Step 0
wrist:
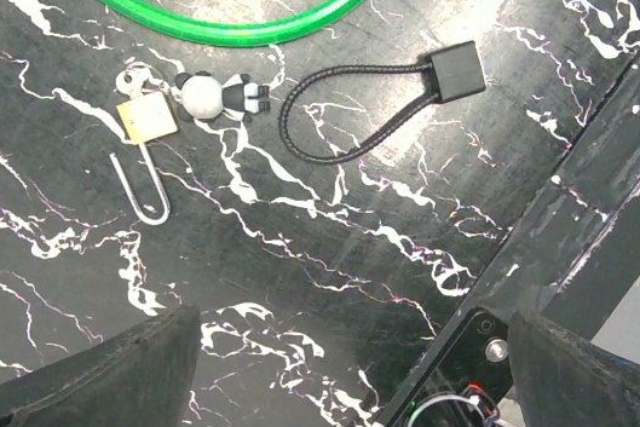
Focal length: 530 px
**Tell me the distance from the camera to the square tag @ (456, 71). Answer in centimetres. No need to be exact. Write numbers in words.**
Thirty-four centimetres

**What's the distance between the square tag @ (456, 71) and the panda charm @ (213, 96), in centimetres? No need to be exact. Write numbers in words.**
Sixteen centimetres

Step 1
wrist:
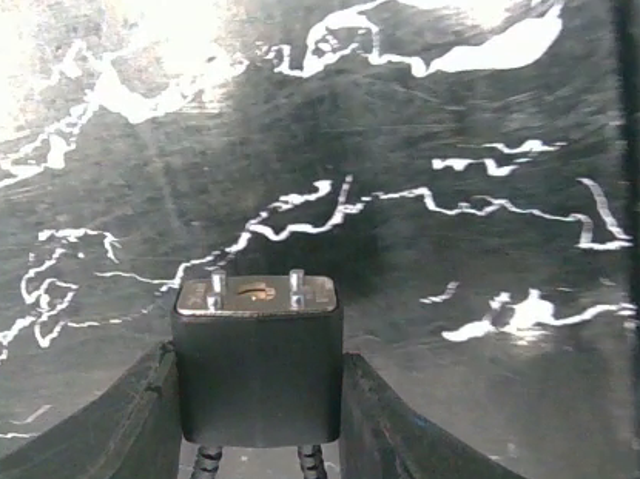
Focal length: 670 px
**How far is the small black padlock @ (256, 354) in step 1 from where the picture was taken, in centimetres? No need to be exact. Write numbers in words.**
Thirteen centimetres

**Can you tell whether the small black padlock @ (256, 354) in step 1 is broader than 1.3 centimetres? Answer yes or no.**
Yes

